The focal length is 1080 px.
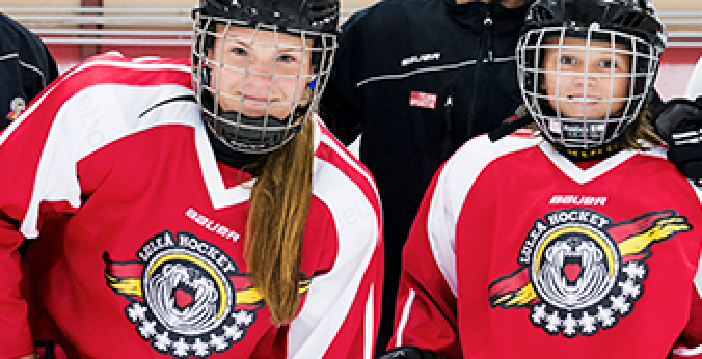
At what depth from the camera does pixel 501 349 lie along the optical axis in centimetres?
177

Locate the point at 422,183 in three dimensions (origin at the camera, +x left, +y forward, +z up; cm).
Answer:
(-14, 224, -1)

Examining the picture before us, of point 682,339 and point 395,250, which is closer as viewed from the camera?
point 682,339

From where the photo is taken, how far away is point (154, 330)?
172 cm

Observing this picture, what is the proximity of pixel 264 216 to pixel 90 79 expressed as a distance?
14.2 inches

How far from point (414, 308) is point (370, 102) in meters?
0.58

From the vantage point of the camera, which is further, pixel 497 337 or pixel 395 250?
pixel 395 250

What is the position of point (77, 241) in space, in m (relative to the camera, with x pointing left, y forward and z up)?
(0.45, 1.74, -0.10)

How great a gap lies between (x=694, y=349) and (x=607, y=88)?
438 mm

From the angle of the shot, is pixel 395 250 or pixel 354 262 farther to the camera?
pixel 395 250

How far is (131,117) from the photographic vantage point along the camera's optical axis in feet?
5.59

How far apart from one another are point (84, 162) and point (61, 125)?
69mm

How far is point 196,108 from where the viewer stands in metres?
1.75

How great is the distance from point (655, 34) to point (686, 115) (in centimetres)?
14

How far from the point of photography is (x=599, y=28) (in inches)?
69.0

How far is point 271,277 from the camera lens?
1.67 meters

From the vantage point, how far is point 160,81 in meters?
1.75

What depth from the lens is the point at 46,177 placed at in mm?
1664

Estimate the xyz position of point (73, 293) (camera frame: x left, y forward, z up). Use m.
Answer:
(0.47, 1.79, -0.19)

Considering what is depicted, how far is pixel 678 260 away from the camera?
174 cm

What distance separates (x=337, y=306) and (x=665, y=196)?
0.55 metres
